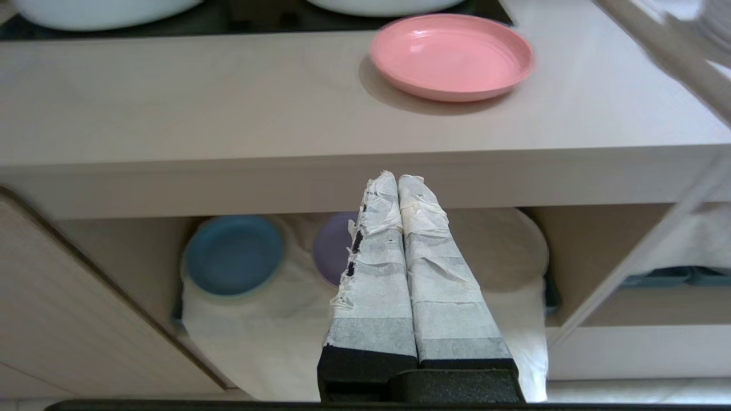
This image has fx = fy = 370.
Let me know the depth of the spot at (615,296).
77.7 centimeters
Let me know the depth of the blue plate at pixel (234,254).
76.2 centimeters
Let me know the depth of the spot at (506,47).
48.0 centimeters
Let me know the depth of the spot at (484,201).
43.3 centimeters
Let me know the depth of the spot at (611,308).
76.0 centimeters
